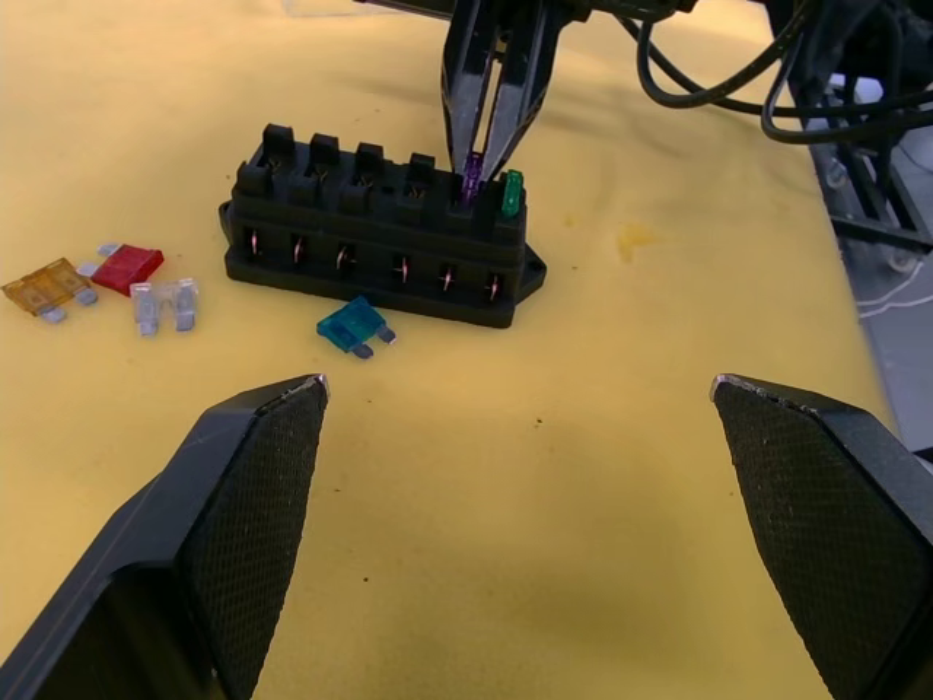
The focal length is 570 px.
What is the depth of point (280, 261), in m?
0.18
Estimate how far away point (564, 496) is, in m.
0.15
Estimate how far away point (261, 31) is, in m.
0.30
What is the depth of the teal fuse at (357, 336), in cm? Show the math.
True size ≈ 1.8 cm
Edges: (338, 309), (371, 354)
Size in pixels = √((371 − 338)² + (354 − 309)²) = 56 px
Distance = focal length × true size / size in pixels = 570 × 1.8 / 56 = 18.3 cm
